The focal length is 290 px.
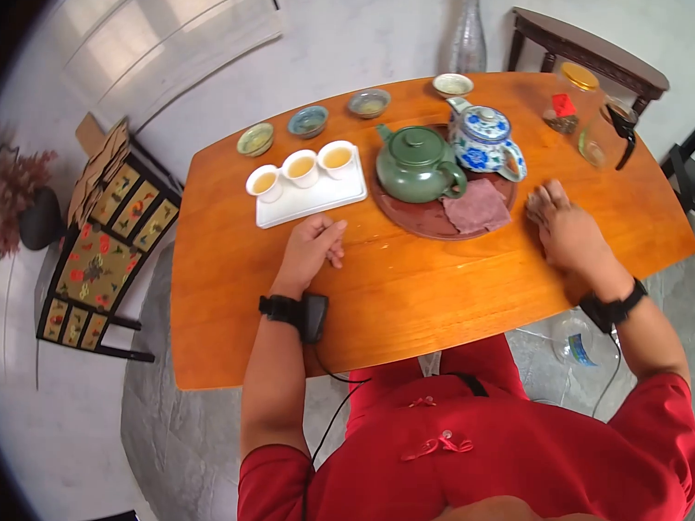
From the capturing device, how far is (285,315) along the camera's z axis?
0.381 metres

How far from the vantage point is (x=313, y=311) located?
393mm

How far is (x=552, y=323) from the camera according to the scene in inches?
36.66

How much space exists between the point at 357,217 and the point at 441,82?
37.5cm

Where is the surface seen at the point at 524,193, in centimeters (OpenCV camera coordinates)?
(30.2, -12.2, 41.3)

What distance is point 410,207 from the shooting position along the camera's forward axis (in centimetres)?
43.0

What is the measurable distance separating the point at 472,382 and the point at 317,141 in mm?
549

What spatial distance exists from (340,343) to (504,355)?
36.3 cm

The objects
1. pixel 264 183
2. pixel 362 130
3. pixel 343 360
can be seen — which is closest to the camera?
pixel 343 360

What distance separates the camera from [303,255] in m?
0.398

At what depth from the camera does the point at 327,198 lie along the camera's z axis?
1.580 feet

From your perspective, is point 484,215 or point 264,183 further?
point 264,183

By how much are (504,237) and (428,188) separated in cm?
14.6

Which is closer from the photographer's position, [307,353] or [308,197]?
[307,353]

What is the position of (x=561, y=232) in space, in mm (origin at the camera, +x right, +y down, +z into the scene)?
(285, -41, 302)

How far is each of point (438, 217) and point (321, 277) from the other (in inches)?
7.95

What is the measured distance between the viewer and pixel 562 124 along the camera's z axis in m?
0.424

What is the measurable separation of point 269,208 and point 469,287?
14.32 inches

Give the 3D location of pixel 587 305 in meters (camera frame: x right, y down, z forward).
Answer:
(0.343, 0.064, 0.300)

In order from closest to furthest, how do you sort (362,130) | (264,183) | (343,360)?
(343,360) → (264,183) → (362,130)

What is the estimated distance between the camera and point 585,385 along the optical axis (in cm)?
82.1

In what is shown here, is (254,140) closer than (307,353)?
No

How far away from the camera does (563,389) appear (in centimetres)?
85.3
